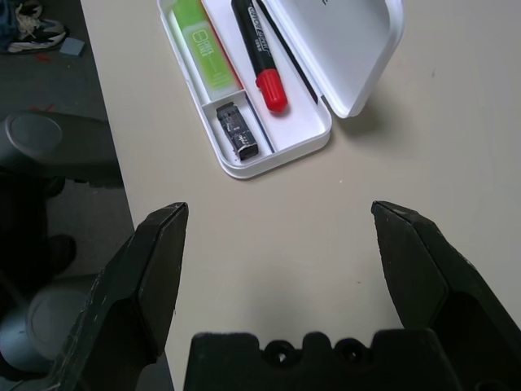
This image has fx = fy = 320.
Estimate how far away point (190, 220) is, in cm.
22.5
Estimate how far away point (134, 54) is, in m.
0.280
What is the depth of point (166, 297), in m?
0.097
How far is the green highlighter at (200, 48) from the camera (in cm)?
25.6
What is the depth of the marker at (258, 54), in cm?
24.7
